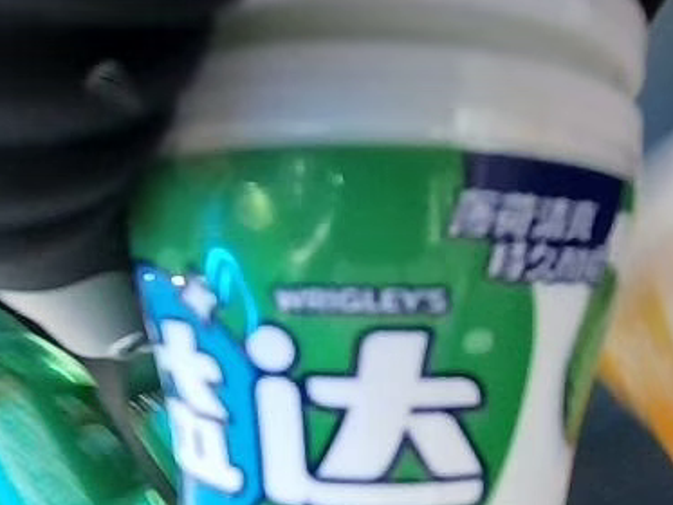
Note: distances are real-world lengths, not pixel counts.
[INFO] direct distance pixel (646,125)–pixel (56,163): 11 inches.
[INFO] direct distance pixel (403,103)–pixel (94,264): 2 inches.
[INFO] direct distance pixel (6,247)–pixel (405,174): 2 inches.
